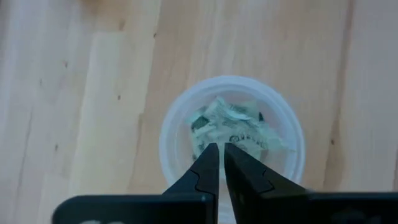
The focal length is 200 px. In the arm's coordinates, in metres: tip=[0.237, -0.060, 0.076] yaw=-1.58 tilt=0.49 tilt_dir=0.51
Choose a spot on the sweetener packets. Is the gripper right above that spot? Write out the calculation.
Sweetener packets: pixel (231, 129)
Spot straight below the gripper: (235, 140)
Offset right in the image ≈ 0.000 m
Offset up in the image ≈ 0.010 m
Image right, in the arm's axes = (cos(yaw), sin(yaw)) = (cos(-1.58), sin(-1.58)) = (-0.009, -1.000)
Image up, in the arm's axes = (-sin(yaw), cos(yaw)) = (1.000, -0.009)
Move = offset right · image right + offset up · image up = 0.000 · (-0.009, -1.000) + 0.010 · (1.000, -0.009) = (0.010, 0.000) m
New position = tip + move = (0.237, -0.060) + (0.010, 0.000) = (0.247, -0.060) m
Length of the move = √(0.010² + 0.000²) = 0.010 m
Lined up (within 0.02 m)? 0.010 < 0.02, so yes
